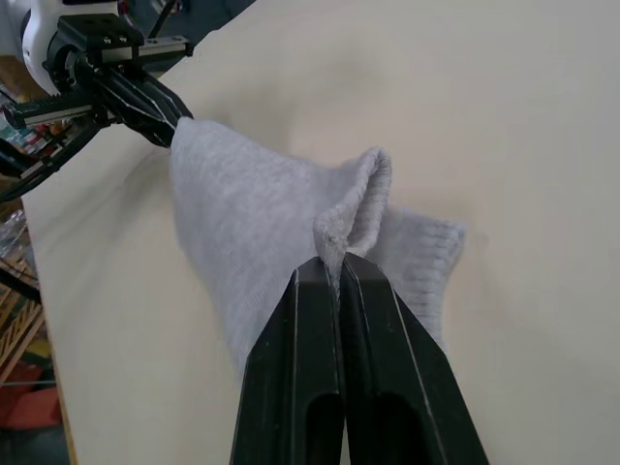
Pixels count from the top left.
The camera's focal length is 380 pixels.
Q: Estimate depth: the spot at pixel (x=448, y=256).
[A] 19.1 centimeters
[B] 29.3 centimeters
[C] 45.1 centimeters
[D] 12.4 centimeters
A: D
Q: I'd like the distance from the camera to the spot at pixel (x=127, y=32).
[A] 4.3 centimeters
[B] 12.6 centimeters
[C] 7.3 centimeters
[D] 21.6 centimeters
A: D
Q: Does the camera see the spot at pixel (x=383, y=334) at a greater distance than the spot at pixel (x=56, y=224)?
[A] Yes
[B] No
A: B
